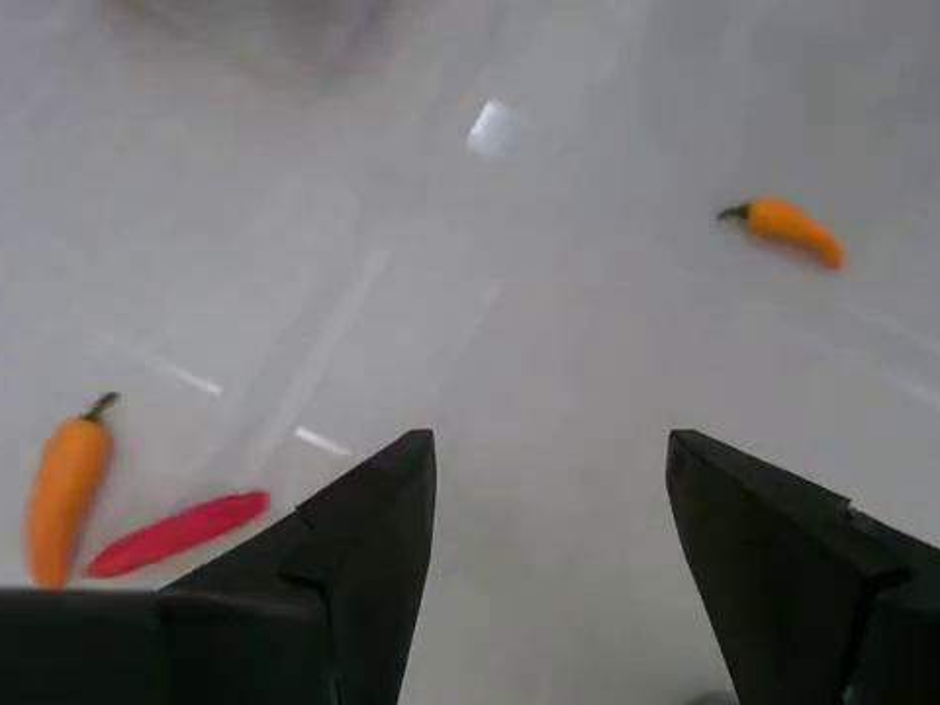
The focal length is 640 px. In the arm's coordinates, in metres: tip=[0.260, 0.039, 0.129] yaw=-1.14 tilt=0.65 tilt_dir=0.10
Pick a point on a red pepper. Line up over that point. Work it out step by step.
Red pepper: at (212, 517)
Where the gripper would land: (440, 501)
Offset right in the picture ≈ -0.077 m
Offset up in the picture ≈ -0.007 m
Picture right, in the arm's axes = (cos(yaw), sin(yaw)) = (cos(-1.14), sin(-1.14)) = (0.418, -0.909)
Picture up, in the arm's axes = (-sin(yaw), cos(yaw)) = (0.909, 0.418)
Move = offset right · picture right + offset up · picture up = -0.077 · (0.418, -0.909) + (-0.007) · (0.909, 0.418) = (-0.039, 0.067) m
Goal = tip + move = (0.260, 0.039) + (-0.039, 0.067) = (0.221, 0.106) m
Distance to move = √((-0.039)² + 0.067²) = 0.078 m
Lined up already (within 0.02 m)? 0.078 ≥ 0.02, so no
